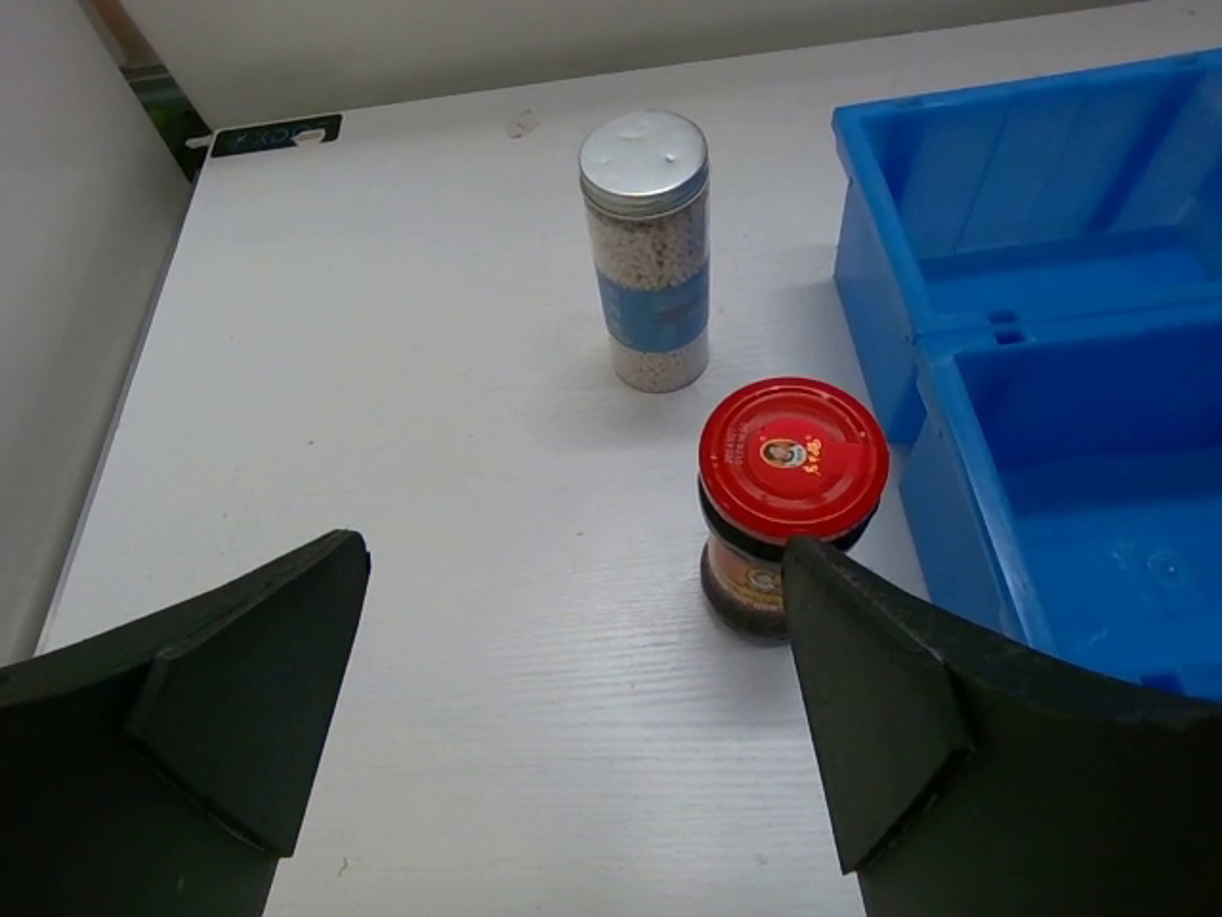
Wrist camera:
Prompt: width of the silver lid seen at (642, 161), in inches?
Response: 2.2 in

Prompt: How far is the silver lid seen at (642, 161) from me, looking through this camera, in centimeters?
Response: 32.7 cm

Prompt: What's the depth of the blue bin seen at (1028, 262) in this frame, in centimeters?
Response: 45.3 cm

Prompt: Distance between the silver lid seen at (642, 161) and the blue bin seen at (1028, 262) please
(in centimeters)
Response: 27.4 cm

